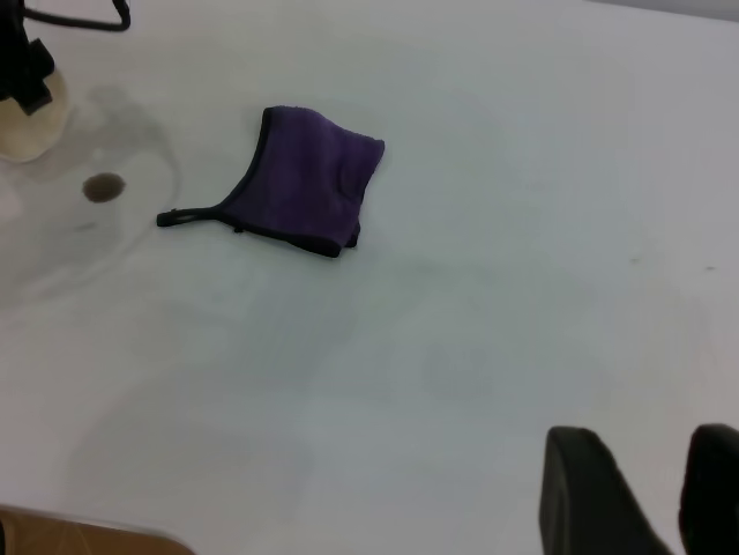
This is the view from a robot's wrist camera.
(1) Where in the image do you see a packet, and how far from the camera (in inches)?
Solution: I can't find the packet in this picture.
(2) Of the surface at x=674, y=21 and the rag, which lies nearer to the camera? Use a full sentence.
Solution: Of the rag and the surface at x=674, y=21, the one nearer the lens is the rag.
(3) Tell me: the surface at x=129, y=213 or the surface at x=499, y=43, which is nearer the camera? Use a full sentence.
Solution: When the surface at x=129, y=213 and the surface at x=499, y=43 are compared by distance to the camera, the closer is the surface at x=129, y=213.
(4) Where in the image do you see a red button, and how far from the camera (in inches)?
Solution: There isn't a red button in this view.
